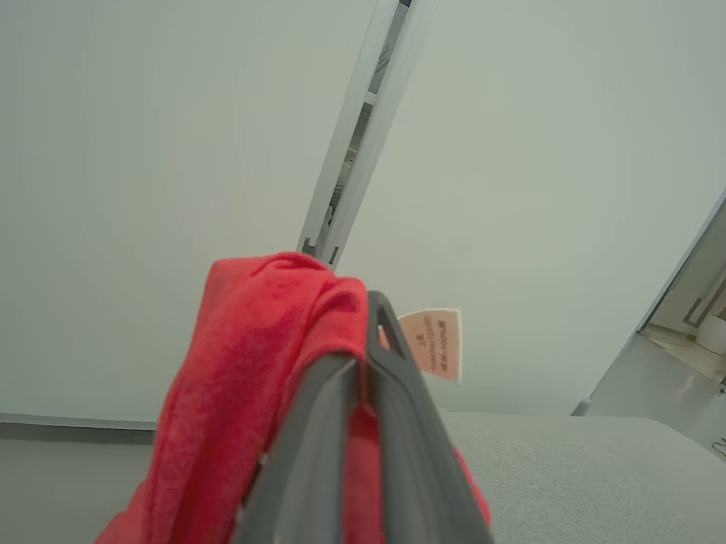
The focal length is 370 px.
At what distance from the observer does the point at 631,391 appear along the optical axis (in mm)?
2275

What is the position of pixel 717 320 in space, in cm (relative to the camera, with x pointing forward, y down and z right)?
(362.9, 48.2, 349.7)

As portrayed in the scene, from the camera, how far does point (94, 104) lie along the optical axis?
0.459 metres

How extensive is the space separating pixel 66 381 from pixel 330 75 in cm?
65.9

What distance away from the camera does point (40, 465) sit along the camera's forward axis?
0.583 meters

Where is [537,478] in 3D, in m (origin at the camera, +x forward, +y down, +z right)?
(0.481, 0.269, 0.226)

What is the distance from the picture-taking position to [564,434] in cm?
62.2

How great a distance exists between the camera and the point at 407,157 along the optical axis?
0.642m

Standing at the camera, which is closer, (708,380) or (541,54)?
(541,54)

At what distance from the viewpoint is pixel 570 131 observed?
28.62 inches

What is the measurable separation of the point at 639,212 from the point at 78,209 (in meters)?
1.132

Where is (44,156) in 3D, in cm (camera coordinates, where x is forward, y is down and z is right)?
(46.1, -15.4, -42.3)

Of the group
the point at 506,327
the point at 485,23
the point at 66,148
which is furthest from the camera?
the point at 506,327

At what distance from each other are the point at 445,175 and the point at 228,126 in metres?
0.378

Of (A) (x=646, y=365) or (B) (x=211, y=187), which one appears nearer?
(B) (x=211, y=187)

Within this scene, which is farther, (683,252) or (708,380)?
(708,380)

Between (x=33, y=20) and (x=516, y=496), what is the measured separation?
31.62 inches

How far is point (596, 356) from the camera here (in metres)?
1.069

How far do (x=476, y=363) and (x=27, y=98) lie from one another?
95.3 cm

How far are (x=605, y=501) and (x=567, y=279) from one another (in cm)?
52.8

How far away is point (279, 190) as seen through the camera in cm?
59.3

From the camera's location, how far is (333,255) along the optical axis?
670 millimetres

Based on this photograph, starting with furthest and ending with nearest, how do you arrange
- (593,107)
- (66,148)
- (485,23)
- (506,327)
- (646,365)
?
(646,365) → (506,327) → (593,107) → (485,23) → (66,148)
